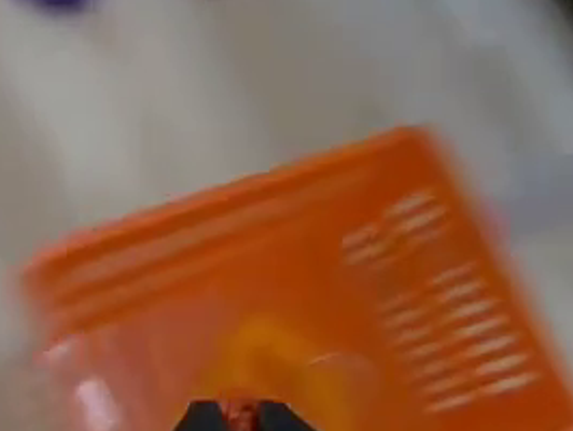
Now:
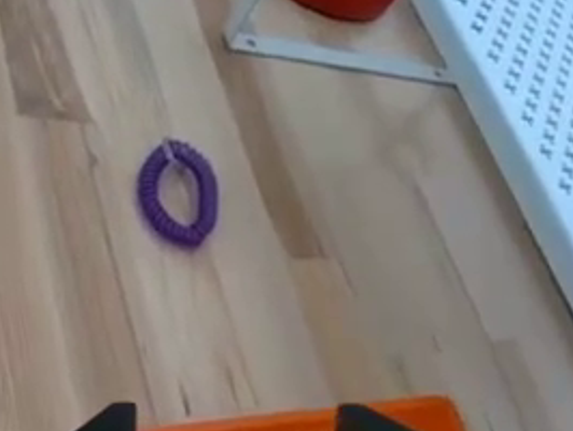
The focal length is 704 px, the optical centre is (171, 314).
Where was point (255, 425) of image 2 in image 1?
[179, 209]
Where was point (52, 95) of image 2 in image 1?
out of view
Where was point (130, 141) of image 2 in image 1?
out of view
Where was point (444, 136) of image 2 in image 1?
out of view
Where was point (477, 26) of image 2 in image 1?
out of view
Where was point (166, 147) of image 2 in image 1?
out of view
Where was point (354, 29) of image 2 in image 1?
out of view
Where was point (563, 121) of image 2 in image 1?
out of view
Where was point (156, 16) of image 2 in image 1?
out of view
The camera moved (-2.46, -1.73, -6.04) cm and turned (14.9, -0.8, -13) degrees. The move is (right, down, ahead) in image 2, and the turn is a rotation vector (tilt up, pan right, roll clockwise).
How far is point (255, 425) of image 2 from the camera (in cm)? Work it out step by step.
Match in image 1: (179, 209)
Lens distortion: small
Corrected for the turn = (179, 209) rotated by (-14.9, 0.8, 13) degrees = (191, 397)
Parallax in x = 191 − 255 = -64 px
Pixels from centre = 191 − 171 = 20 px
Depth = (focal length × move right − pixels from centre × move ahead) / parallax = (704 × (-2.46) − 20 × (-6.04)) / (-64) = (-1731.84 − (-120.8)) / (-64) = -1611.04 / (-64) = 25.2 cm
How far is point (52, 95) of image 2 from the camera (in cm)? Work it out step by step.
Match in image 1: out of view, so can't triangulate
Depth by eye ≈ 36.5 cm
